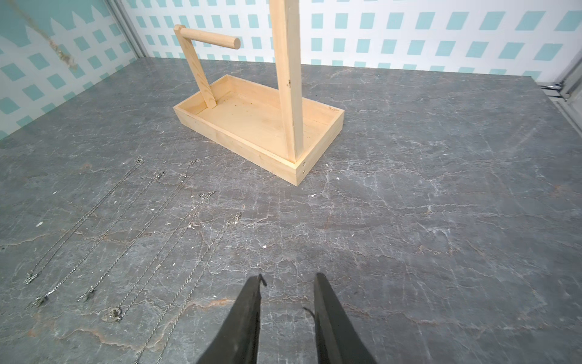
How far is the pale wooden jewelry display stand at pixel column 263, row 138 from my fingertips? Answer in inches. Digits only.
12.4
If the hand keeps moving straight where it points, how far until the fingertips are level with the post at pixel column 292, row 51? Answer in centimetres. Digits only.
16.5
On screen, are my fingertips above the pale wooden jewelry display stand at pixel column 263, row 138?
no
